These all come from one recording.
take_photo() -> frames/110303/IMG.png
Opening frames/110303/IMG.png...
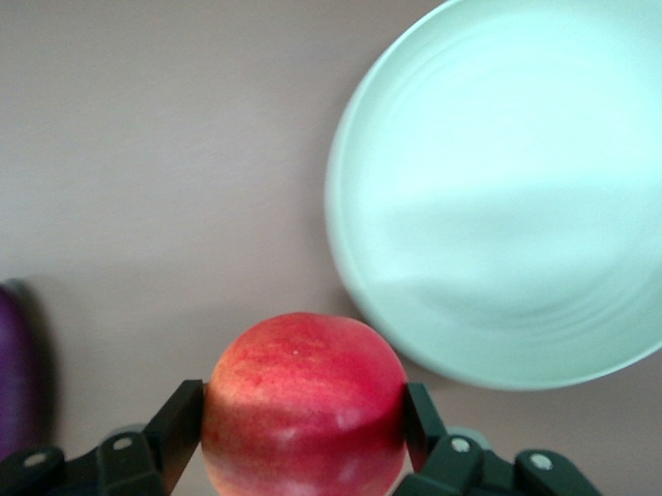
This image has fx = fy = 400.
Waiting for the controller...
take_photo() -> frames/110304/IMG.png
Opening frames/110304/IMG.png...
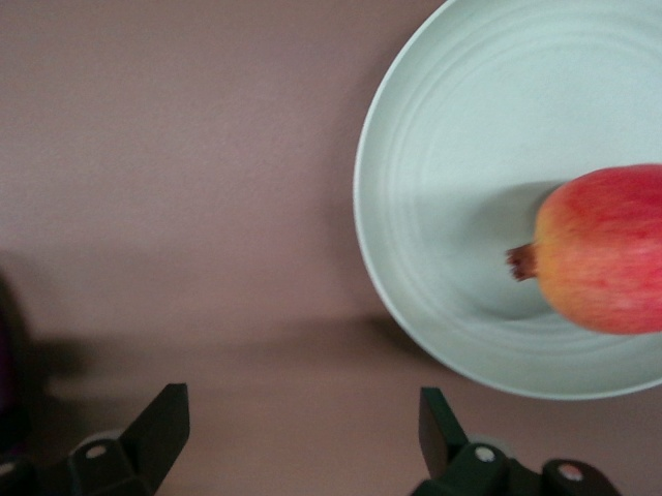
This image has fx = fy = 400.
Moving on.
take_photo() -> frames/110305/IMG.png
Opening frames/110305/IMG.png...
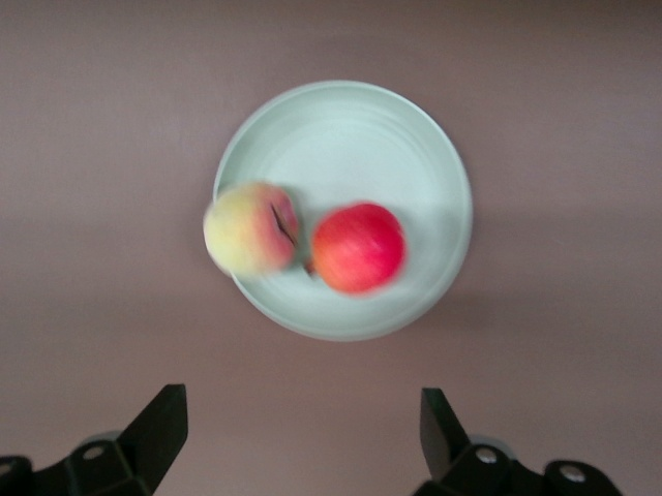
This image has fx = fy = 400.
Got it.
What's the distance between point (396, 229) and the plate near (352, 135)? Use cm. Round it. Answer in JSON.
{"result_cm": 10}
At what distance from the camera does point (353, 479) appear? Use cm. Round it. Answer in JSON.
{"result_cm": 43}
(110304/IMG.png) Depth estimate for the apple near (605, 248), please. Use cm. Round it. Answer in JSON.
{"result_cm": 16}
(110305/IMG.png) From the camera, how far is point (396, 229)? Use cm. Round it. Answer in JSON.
{"result_cm": 32}
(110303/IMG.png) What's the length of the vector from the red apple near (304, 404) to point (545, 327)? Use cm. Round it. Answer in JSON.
{"result_cm": 18}
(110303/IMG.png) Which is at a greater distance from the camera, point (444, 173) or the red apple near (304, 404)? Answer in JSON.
{"result": "point (444, 173)"}
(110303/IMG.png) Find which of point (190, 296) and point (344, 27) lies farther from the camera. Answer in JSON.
{"result": "point (190, 296)"}
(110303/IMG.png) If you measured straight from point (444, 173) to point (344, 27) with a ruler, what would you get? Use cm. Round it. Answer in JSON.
{"result_cm": 11}
